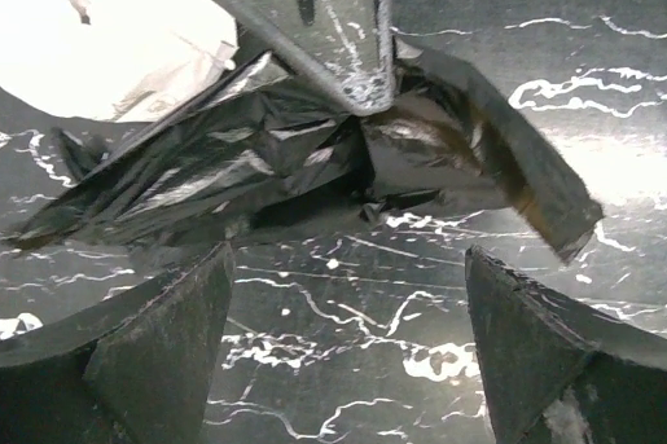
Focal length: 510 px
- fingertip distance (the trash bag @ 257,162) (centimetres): 4.2
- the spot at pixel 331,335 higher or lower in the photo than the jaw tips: lower
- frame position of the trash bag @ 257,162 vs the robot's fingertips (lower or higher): higher
